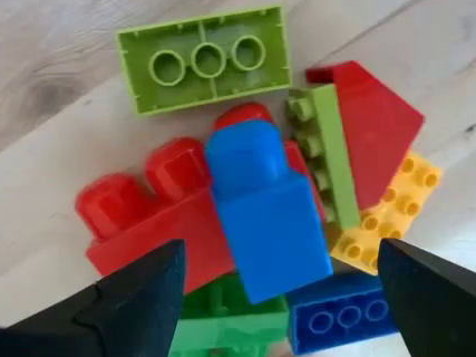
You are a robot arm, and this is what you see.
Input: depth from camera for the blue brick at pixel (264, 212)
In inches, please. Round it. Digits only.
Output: 5
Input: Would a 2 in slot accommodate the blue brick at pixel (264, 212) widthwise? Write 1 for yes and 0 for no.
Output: 1
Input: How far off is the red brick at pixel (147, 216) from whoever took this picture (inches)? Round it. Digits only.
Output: 6
